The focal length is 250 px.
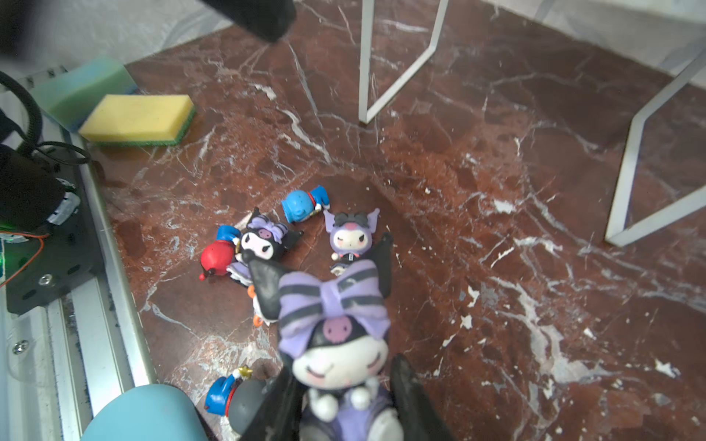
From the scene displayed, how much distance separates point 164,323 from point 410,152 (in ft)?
0.98

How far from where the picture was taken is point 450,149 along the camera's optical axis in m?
0.30

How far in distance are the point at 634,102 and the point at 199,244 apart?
56.5 cm

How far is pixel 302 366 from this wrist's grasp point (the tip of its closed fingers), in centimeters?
3.2

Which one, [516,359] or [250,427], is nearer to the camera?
[250,427]

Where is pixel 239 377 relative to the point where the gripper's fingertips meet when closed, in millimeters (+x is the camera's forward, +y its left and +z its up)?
(80, 72, -52)

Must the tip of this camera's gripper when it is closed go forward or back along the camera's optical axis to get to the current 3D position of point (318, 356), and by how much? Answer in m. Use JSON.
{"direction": "back", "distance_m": 0.029}

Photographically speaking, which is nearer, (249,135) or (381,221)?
(381,221)

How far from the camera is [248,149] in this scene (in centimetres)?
31.1

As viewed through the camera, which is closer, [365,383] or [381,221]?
[365,383]

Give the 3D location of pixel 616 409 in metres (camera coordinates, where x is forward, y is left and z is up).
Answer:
(0.176, -0.194, -0.124)

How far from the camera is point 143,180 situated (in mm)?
292

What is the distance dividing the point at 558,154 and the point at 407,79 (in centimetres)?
21.4

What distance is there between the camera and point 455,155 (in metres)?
0.30

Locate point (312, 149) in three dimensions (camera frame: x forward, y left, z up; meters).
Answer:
(0.307, 0.040, 0.084)

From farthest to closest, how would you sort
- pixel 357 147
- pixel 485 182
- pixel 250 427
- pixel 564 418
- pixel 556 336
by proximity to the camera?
pixel 357 147, pixel 485 182, pixel 556 336, pixel 564 418, pixel 250 427

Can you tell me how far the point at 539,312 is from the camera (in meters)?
0.21

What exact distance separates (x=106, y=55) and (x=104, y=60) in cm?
13.0

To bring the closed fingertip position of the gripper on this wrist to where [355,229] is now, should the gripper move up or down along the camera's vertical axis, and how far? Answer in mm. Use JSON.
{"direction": "up", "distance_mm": 44}

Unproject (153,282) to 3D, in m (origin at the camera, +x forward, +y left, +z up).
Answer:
(0.232, 0.177, -0.052)

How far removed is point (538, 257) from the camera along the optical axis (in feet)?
0.76

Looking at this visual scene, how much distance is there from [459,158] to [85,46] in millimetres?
629

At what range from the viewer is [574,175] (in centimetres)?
27.6

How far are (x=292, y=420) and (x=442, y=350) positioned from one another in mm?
162

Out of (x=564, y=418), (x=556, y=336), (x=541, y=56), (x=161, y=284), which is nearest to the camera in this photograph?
(x=564, y=418)

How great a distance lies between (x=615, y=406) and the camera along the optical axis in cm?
17.7

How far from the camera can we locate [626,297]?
0.21 meters
